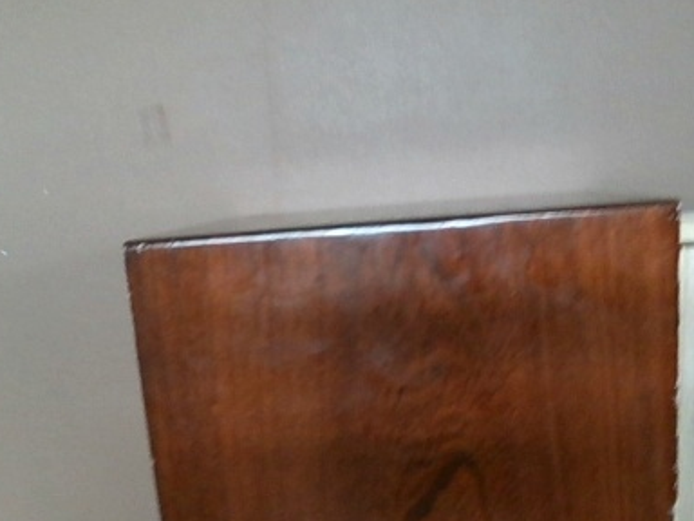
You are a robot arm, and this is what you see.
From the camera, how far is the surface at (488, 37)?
The camera sees the surface at (488, 37) at a depth of 51.1 centimetres.
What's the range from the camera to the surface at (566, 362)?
Relative to the camera, the surface at (566, 362) sits at a depth of 32.3 centimetres.
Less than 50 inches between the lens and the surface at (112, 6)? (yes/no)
yes
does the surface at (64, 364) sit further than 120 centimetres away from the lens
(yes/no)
no
